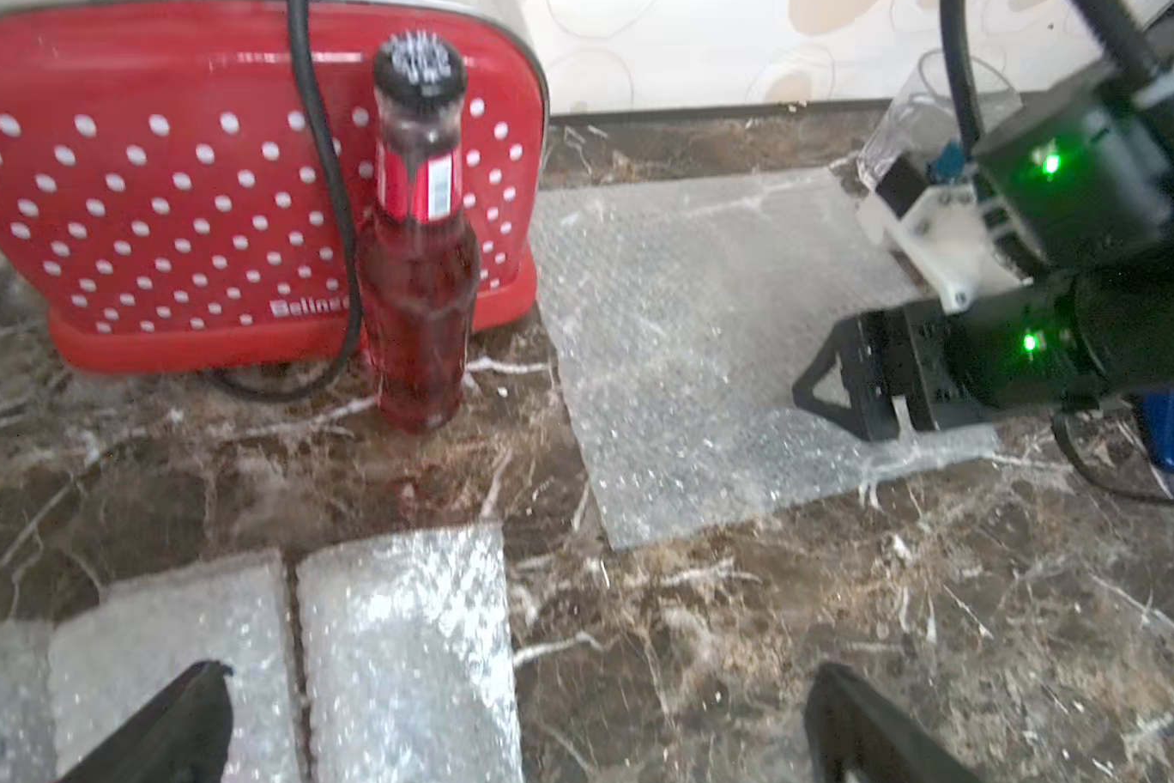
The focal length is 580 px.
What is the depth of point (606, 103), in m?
0.54
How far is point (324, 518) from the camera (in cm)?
31.6
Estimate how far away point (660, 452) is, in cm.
36.3
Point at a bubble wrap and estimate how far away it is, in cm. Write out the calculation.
Location: (699, 276)
Opposite edges: (715, 178), (803, 501)
Apparent size = √((803 - 715)² + (501 - 178)²) = 335 px
True size ≈ 25.7 cm
Distance = focal length × true size / apparent size = 580 × 25.7 / 335 = 44.5 cm
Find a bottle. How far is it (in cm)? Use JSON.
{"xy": [419, 245], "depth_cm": 21.6}
